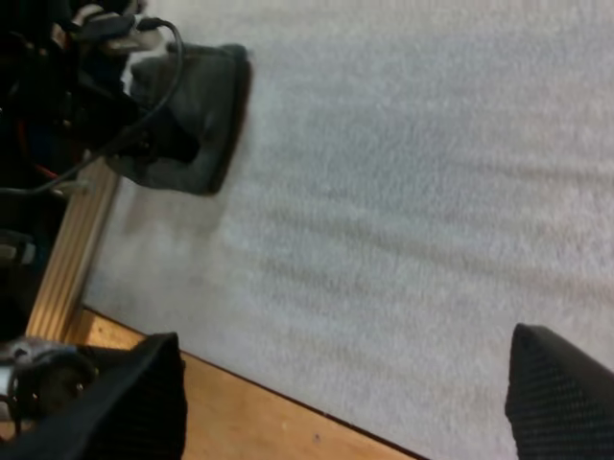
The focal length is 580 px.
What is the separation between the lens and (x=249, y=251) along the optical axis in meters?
0.570

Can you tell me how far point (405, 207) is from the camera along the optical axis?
0.472 metres

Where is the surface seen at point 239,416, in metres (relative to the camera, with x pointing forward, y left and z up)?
(0.506, 0.064, -0.153)

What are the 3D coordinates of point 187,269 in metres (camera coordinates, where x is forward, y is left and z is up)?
(0.619, 0.134, -0.033)

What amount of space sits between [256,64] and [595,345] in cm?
42.8

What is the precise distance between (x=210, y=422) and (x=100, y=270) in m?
0.284

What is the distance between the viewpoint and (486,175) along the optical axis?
0.435 m

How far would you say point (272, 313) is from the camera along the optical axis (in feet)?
1.754

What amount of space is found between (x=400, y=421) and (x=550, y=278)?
0.150 m

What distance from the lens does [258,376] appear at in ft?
1.726

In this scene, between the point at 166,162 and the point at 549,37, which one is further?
the point at 166,162

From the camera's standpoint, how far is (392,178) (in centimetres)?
48.5

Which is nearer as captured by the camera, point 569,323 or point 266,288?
point 569,323

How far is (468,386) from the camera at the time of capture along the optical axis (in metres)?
0.410

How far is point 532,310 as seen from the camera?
1.292ft

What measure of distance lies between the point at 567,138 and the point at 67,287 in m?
0.566

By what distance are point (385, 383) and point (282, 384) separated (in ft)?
0.334

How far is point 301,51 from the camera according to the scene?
0.582 metres

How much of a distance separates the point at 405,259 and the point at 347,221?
0.223 ft

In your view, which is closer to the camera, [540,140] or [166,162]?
[540,140]

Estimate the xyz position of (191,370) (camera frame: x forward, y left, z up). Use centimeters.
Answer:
(55.6, 11.6, -12.5)
